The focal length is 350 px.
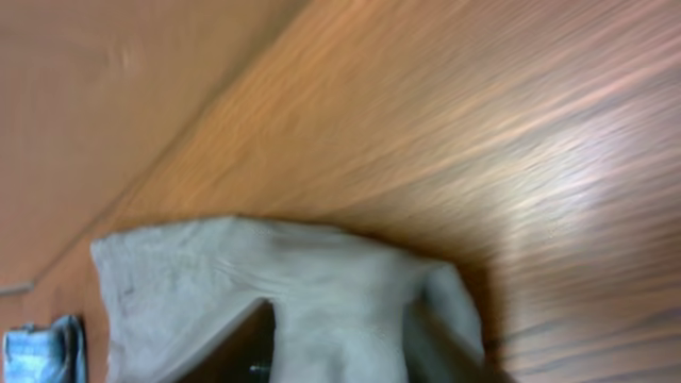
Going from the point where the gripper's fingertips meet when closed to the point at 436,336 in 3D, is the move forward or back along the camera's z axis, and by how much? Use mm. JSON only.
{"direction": "back", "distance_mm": 26}

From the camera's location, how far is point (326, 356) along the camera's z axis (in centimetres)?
21.9

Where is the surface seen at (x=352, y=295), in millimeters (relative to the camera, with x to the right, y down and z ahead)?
(9, 64, 211)

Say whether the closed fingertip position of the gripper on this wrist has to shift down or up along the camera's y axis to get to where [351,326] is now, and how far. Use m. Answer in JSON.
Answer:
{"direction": "down", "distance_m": 0.049}

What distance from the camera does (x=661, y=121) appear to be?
141 mm

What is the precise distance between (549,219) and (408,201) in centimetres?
7.5

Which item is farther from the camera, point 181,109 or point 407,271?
point 181,109

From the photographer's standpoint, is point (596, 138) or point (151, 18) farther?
point (151, 18)

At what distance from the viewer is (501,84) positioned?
0.18 meters

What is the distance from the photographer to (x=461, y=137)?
0.629 ft

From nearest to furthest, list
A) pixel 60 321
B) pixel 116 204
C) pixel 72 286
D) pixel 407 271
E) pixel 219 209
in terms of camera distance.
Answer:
pixel 407 271
pixel 219 209
pixel 116 204
pixel 60 321
pixel 72 286

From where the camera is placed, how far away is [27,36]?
0.695 feet

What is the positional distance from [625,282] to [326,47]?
22.3cm

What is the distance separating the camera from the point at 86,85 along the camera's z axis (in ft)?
0.87

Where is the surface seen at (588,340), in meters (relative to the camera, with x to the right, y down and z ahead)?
(0.114, 0.068, 0.155)

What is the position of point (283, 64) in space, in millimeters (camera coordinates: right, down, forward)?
(-44, -102, 281)

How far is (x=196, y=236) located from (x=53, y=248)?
0.42 metres

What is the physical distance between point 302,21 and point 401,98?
114mm

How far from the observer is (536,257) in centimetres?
16.8

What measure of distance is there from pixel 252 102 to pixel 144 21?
0.10 meters

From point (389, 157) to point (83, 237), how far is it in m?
0.58

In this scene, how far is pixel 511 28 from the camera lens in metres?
0.18

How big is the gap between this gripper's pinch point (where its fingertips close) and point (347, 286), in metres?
0.12

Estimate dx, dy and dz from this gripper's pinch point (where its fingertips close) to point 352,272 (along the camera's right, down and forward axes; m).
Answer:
(0.010, 0.016, 0.117)

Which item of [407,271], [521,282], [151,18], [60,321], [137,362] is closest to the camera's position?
[521,282]

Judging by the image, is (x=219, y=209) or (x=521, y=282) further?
(x=219, y=209)

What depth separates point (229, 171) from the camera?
324 millimetres
